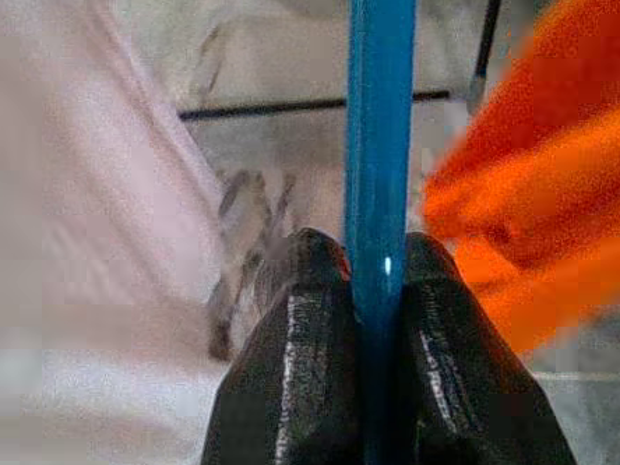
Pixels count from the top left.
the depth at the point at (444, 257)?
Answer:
It's about 8.2 centimetres away.
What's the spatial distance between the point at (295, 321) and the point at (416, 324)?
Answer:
roughly 1.5 centimetres
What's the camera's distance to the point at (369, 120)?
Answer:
The depth is 7.0 centimetres.
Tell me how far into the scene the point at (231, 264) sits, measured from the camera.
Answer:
Roughly 80.8 centimetres from the viewpoint.
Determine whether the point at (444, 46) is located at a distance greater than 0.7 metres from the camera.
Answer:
Yep
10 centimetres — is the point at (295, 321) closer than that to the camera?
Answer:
Yep
